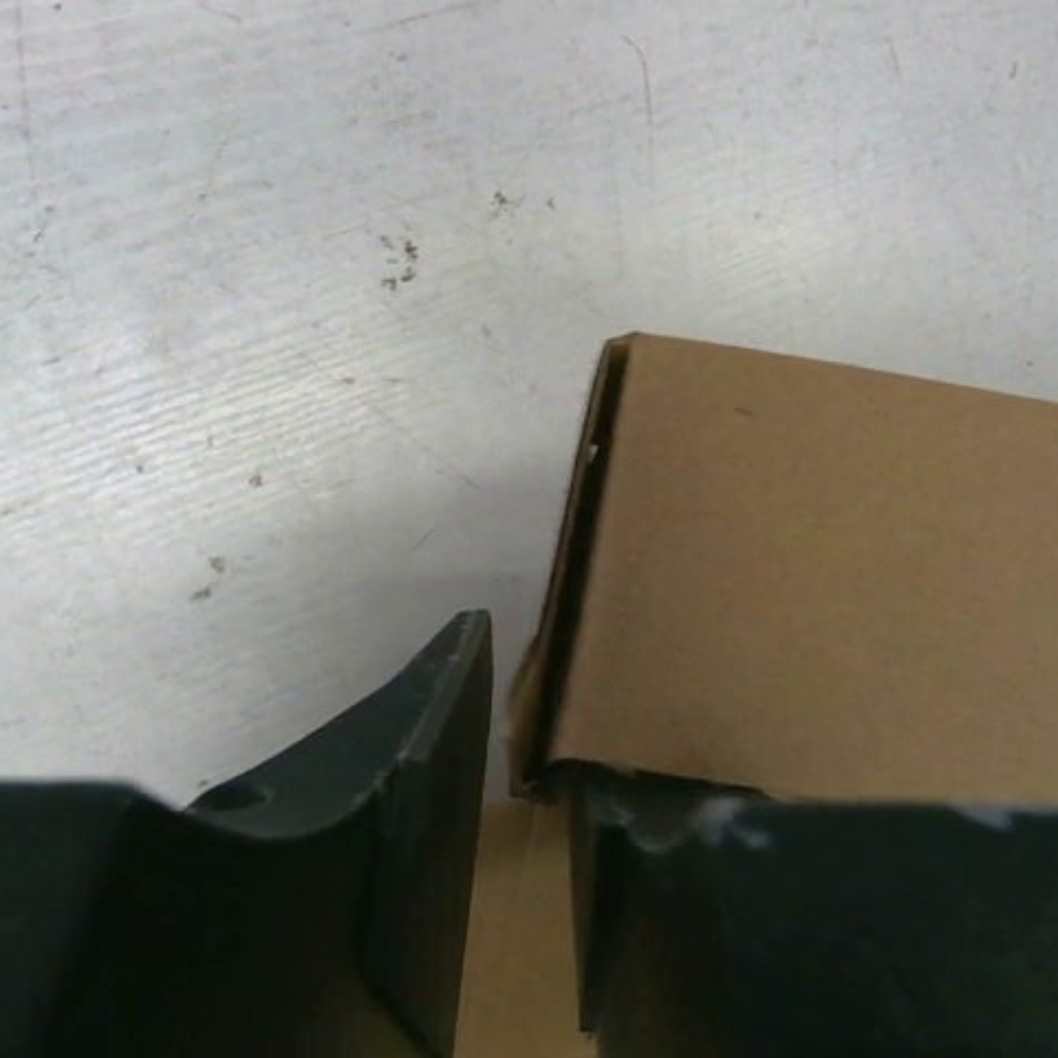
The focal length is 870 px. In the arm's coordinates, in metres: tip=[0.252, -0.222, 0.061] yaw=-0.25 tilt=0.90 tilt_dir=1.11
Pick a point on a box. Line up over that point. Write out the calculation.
Box: pixel (838, 583)
Going straight down, the gripper lands at: (478, 611)
Error right in the image ~ 0.027 m
Error up in the image ~ 0.013 m
Image right, in the arm's axes = (cos(yaw), sin(yaw)) = (cos(-0.25), sin(-0.25)) = (0.969, -0.247)
Image up, in the arm's axes = (-sin(yaw), cos(yaw)) = (0.247, 0.969)
Move = error right * image right + error up * image up = 0.027 * (0.969, -0.247) + 0.013 * (0.247, 0.969) = (0.029, 0.006) m
Target = tip + move = (0.252, -0.222) + (0.029, 0.006) = (0.281, -0.216) m
Distance to move = sqrt(0.029**2 + 0.006**2) = 0.030 m
Lined up to begin with (within 0.02 m)? 0.030 >= 0.02, so no
